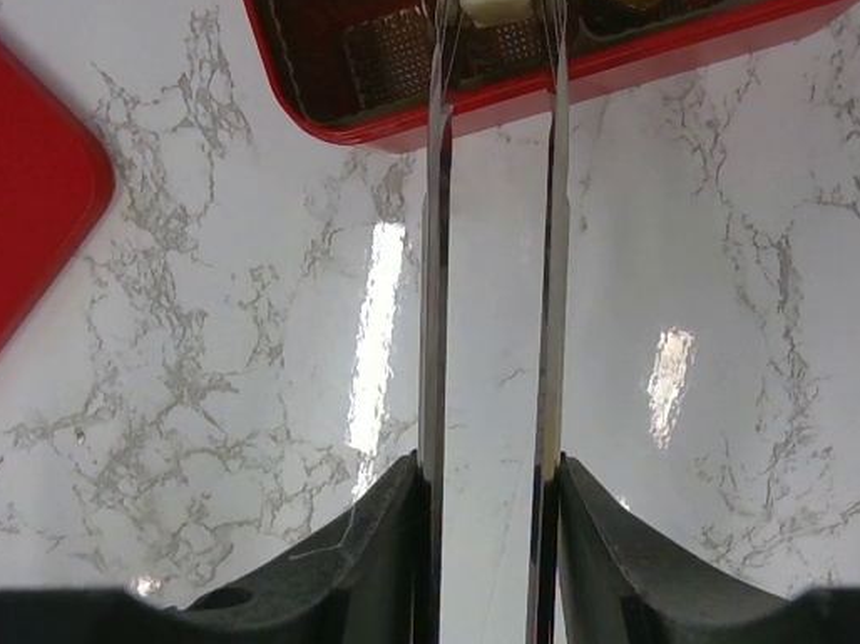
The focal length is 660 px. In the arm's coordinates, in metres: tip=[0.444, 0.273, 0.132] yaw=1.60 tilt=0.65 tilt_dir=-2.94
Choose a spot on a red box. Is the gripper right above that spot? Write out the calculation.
Red box: at (666, 49)
Going straight down, the gripper lands at: (528, 366)
Offset right in the picture ≈ 0.042 m
Offset up in the picture ≈ 0.102 m
Picture right, in the arm's axes = (cos(yaw), sin(yaw)) = (cos(1.60), sin(1.60)) = (-0.029, 1.000)
Picture up, in the arm's axes = (-sin(yaw), cos(yaw)) = (-1.000, -0.029)
Move = offset right × picture right + offset up × picture up = 0.042 × (-0.029, 1.000) + 0.102 × (-1.000, -0.029) = (-0.103, 0.039) m
Goal = tip + move = (0.444, 0.273) + (-0.103, 0.039) = (0.341, 0.312) m
Length of the move = √((-0.103)² + 0.039²) = 0.110 m
Lined up (within 0.02 m)? 0.110 ≥ 0.02, so no
